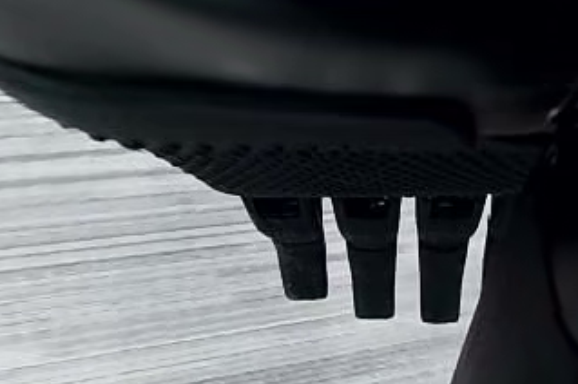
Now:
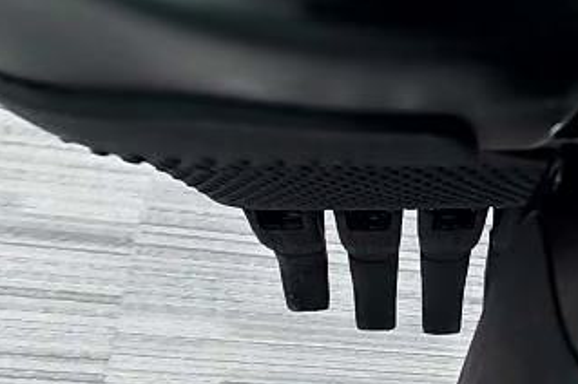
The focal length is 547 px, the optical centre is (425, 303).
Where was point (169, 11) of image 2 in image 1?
on the gripper
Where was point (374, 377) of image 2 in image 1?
[220, 360]
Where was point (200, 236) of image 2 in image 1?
out of view
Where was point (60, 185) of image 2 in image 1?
out of view
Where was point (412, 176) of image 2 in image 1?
on the gripper
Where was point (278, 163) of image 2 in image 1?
on the gripper
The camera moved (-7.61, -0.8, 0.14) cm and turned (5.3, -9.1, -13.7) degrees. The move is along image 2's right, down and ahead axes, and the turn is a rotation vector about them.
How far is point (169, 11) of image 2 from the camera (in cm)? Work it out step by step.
In image 1: it moves with the camera, so can't triangulate
Depth by eye ≈ 4.7 cm
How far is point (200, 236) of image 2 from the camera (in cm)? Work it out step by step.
In image 1: out of view, so can't triangulate
Depth by eye ≈ 59.5 cm
